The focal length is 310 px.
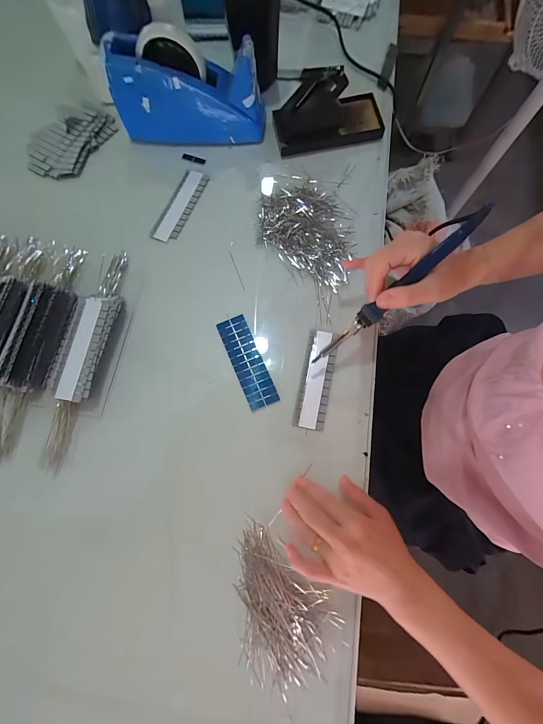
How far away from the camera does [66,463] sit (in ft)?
1.229

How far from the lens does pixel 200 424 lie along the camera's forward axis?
1.319ft

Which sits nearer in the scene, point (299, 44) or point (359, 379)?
point (359, 379)

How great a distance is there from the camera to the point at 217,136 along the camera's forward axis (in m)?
0.472

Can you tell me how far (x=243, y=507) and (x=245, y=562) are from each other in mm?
55

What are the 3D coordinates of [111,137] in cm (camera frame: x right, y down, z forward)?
(-25.6, -36.0, 49.0)

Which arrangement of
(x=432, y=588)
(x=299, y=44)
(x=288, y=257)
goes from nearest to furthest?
(x=432, y=588) < (x=288, y=257) < (x=299, y=44)

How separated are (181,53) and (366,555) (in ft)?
1.984

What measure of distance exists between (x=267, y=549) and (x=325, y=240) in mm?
402

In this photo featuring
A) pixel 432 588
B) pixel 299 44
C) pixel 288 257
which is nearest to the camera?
pixel 432 588

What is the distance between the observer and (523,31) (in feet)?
1.697

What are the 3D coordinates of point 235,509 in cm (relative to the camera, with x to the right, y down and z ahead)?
(-4.3, 17.6, 36.3)

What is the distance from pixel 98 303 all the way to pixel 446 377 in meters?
0.480

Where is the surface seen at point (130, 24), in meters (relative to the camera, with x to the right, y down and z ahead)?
(-0.194, -0.465, 0.420)

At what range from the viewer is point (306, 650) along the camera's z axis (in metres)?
0.315

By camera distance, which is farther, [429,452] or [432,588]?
[429,452]

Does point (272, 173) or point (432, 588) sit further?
point (272, 173)

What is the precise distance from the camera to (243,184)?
0.464 meters

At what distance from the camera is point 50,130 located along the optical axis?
1.591 ft

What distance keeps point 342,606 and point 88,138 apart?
28.68 inches

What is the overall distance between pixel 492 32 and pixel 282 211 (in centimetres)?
140.3

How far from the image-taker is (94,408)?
1.279 feet

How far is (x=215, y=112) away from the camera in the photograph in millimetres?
453
